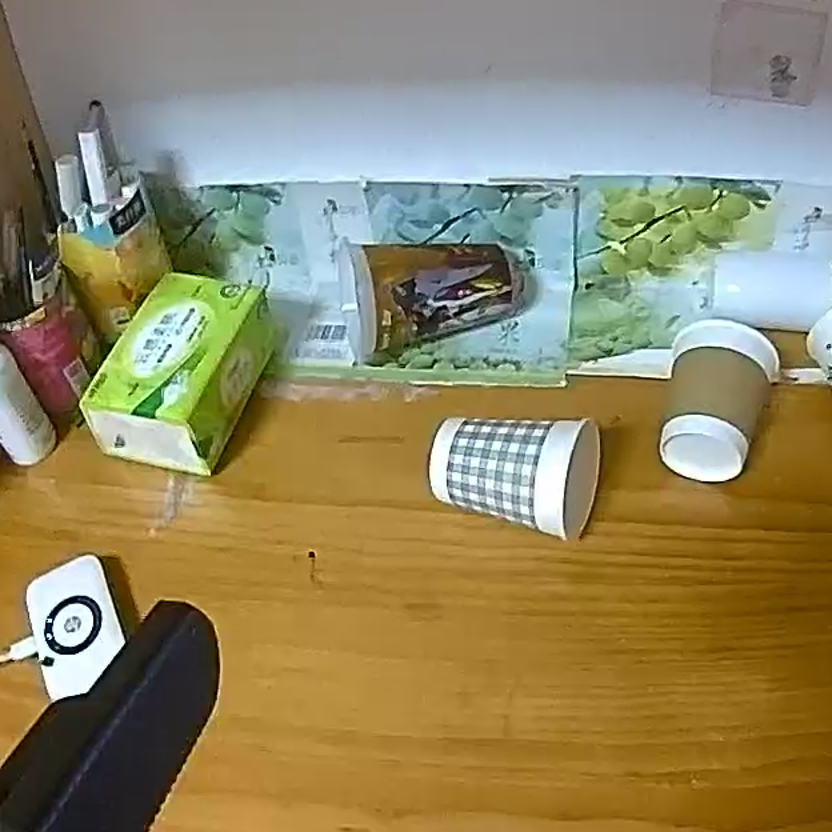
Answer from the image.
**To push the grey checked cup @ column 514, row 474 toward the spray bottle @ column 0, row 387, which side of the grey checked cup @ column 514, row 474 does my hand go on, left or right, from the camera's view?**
right

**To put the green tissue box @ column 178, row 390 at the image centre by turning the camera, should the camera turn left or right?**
left

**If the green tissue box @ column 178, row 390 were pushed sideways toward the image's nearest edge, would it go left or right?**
left

